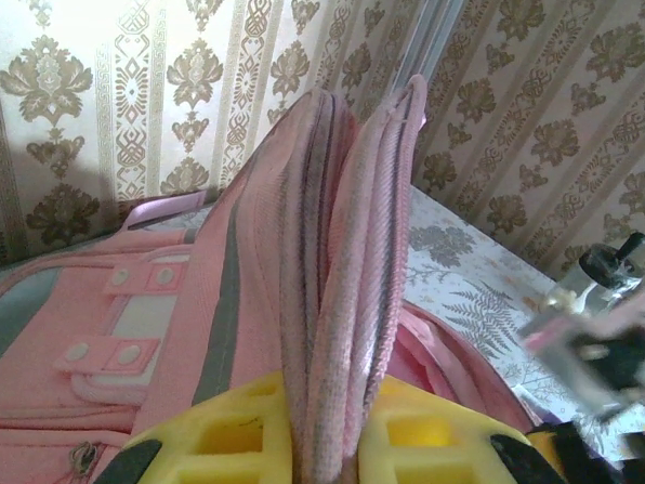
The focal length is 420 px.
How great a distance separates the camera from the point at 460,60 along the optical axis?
68.5 cm

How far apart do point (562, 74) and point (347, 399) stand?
2.247ft

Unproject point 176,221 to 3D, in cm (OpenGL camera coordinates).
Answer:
(-17.2, 2.4, -49.4)

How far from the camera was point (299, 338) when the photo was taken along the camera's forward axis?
0.07m

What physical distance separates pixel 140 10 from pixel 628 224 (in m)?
0.67

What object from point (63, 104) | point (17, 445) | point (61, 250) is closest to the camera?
point (17, 445)

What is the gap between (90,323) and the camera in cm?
32.8

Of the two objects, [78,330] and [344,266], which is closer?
[344,266]

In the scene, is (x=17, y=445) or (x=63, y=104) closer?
(x=17, y=445)

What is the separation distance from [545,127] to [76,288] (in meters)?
0.65

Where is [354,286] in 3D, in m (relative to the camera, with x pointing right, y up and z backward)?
(0.005, -0.007, -0.069)

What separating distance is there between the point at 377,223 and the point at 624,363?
5.48 inches

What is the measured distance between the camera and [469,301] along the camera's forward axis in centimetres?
53.7

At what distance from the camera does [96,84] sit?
0.37m

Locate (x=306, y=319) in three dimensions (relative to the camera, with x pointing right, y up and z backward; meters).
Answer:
(-0.003, -0.014, -0.074)

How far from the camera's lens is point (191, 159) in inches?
19.68

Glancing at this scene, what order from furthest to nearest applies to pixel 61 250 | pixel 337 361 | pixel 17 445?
pixel 61 250, pixel 17 445, pixel 337 361

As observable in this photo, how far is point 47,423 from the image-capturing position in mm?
254

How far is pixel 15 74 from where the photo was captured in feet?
1.05

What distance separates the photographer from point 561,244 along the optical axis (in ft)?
2.20

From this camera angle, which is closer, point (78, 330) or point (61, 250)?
point (78, 330)

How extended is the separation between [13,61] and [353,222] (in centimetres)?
36.6
